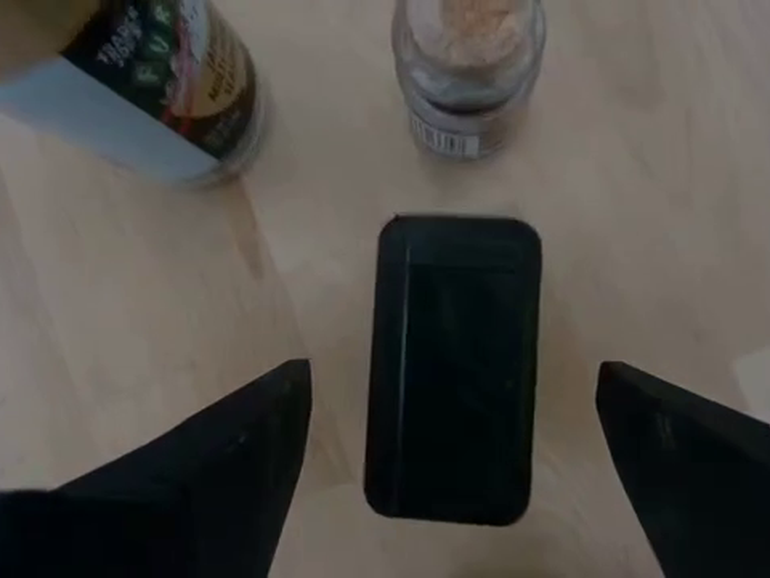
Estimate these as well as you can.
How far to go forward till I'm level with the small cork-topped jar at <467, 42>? Around 4 centimetres.
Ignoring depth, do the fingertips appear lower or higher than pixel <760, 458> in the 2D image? Higher.
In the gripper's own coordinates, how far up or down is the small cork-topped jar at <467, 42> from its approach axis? Up: 7 centimetres.
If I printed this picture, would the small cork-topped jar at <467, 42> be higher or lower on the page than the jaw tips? Higher.
